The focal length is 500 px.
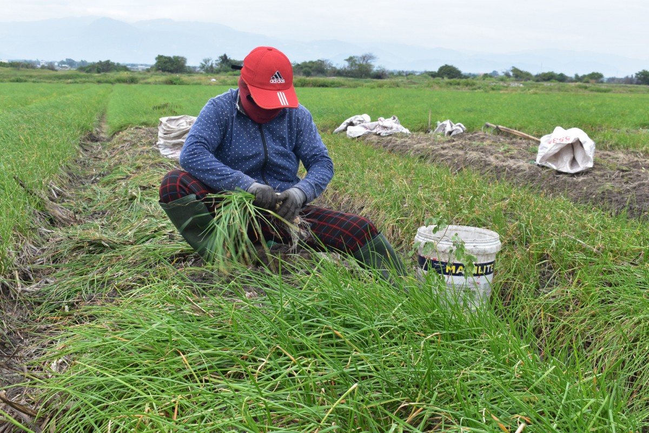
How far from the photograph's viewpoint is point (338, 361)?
53.6 inches

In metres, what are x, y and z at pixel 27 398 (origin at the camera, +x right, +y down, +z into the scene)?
(-0.98, 0.60, 1.66)

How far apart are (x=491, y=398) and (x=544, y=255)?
167cm

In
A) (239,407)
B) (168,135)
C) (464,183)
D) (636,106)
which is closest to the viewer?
(239,407)

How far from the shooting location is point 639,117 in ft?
35.2

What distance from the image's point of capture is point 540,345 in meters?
2.24

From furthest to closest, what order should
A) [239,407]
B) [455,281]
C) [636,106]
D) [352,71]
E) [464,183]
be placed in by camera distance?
[352,71] → [636,106] → [464,183] → [455,281] → [239,407]

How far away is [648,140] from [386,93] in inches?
597

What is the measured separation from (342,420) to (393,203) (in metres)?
2.32

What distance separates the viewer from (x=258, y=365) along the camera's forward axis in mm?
1442

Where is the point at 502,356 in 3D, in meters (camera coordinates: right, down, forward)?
(0.49, 0.38, 1.37)

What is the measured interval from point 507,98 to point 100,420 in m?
19.3

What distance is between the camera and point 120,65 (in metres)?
65.8

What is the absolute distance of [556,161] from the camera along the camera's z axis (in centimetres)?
564

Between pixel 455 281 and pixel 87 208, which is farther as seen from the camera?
pixel 87 208

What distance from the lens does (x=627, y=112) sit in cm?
1189

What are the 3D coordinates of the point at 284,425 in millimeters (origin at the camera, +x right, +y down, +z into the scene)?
(-97, 508, 1225)

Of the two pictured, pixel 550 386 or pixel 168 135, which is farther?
pixel 168 135

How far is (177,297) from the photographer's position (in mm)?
1942

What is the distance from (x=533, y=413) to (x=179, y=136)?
5.59 meters

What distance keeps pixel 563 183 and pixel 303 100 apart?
12.4 meters

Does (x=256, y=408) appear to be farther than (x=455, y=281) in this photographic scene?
No

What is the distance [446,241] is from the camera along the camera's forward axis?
2311 millimetres
